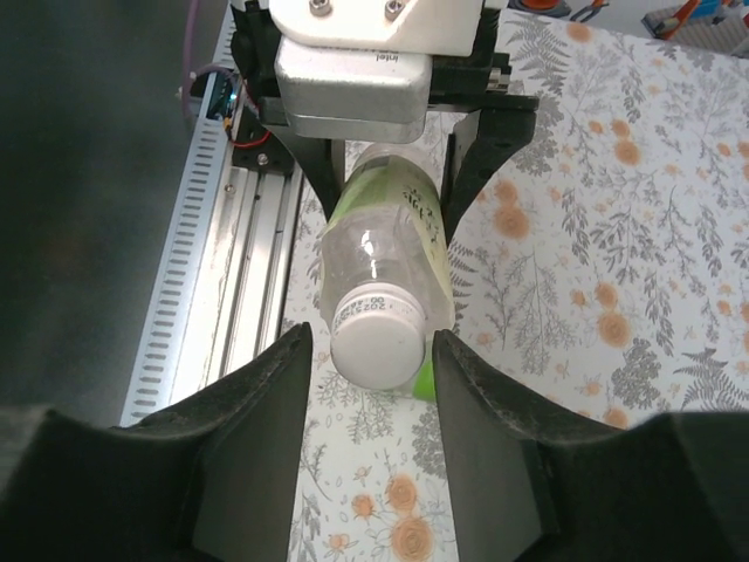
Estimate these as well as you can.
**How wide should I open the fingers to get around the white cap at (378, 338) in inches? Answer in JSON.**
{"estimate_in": 1.1}

